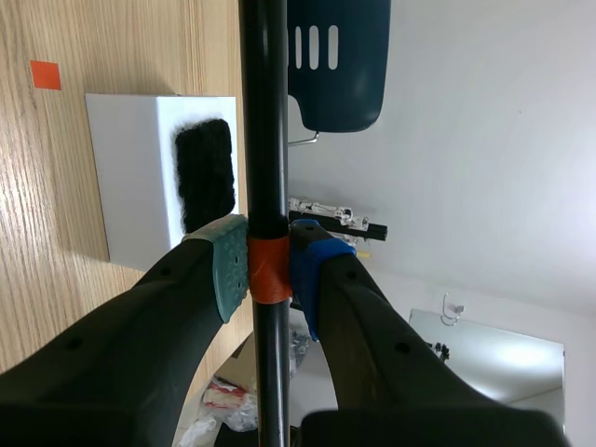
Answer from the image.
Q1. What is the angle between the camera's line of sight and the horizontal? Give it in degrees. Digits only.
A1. 22

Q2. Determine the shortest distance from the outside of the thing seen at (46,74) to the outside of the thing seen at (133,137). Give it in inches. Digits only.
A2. 0.8

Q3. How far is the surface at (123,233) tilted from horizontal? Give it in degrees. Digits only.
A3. 90

